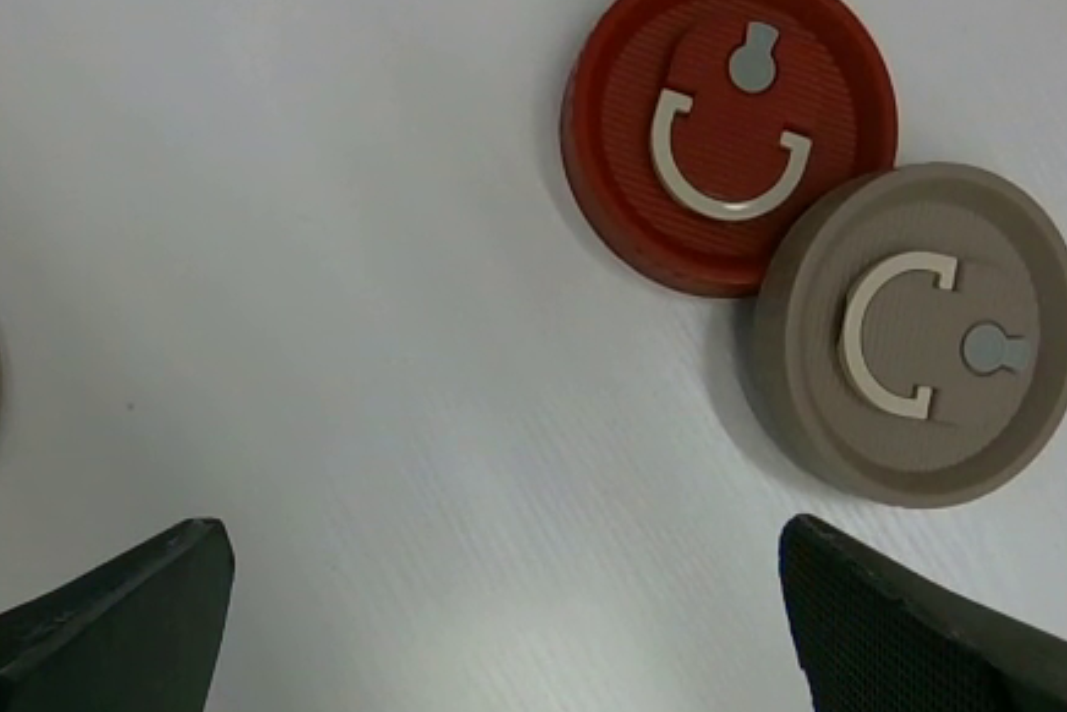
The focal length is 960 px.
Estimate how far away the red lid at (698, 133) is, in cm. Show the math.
Physical size: about 11.7 cm
Edge pixels: (596, 227), (842, 3)
Size in the image = sqrt((842 - 596)^2 + (227 - 3)^2) = 333 px
Depth = focal length * physical size / size in the image = 960 * 11.7 / 333 = 33.7 cm
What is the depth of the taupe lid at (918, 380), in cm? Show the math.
Physical size: about 11.1 cm
Edge pixels: (918, 167), (918, 505)
Size in the image = 505 - 167 = 338 px
Depth = focal length * physical size / size in the image = 960 * 11.1 / 338 = 31.5 cm
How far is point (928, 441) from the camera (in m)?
0.323
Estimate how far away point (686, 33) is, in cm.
32.8
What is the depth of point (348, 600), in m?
0.321
